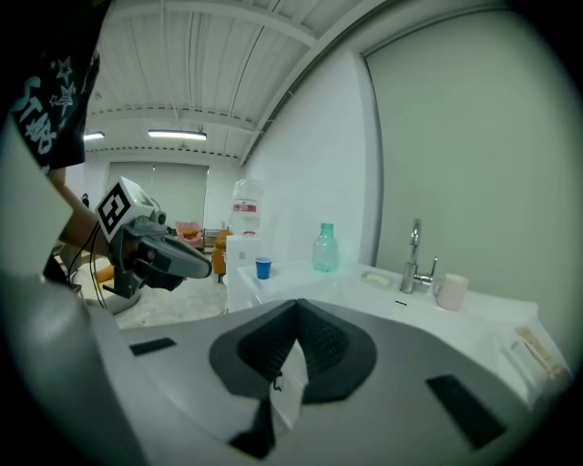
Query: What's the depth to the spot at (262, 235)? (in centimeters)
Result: about 196.9cm
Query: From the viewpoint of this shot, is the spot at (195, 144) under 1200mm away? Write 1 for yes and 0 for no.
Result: 0
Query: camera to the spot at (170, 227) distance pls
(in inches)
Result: about 127.1in
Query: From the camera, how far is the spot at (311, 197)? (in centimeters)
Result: about 101.0cm
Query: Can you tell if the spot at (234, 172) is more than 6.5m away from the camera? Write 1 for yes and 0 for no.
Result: 0
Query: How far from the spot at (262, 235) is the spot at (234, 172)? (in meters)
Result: about 3.133m
